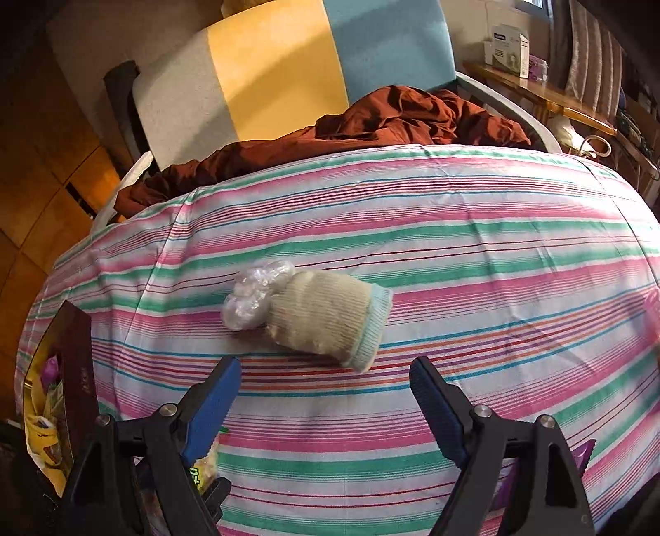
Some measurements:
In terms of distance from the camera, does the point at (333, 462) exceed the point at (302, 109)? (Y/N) N
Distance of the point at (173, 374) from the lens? 0.181 meters
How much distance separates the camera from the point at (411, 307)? 0.177 meters
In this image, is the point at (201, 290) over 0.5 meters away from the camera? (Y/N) N
